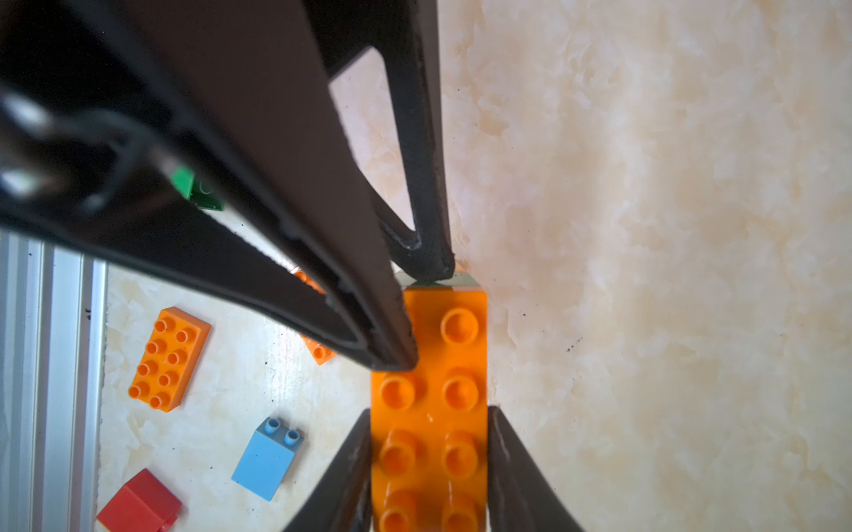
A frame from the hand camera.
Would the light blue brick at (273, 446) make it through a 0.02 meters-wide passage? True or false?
false

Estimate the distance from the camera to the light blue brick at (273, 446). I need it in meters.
0.208

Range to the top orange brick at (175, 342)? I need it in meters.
0.213

